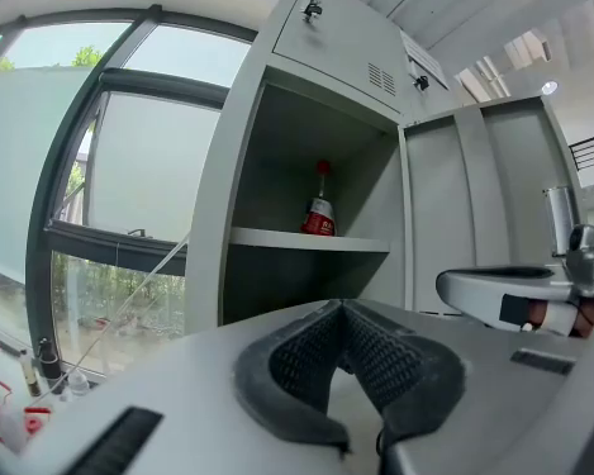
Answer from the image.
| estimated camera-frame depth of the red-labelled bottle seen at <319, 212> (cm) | 45.4 |
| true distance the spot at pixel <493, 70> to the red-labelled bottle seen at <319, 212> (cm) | 550.6 |
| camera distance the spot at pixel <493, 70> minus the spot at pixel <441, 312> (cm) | 153.4 |
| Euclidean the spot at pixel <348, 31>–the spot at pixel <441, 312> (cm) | 55.3 |
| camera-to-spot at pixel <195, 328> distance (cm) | 16.2 |
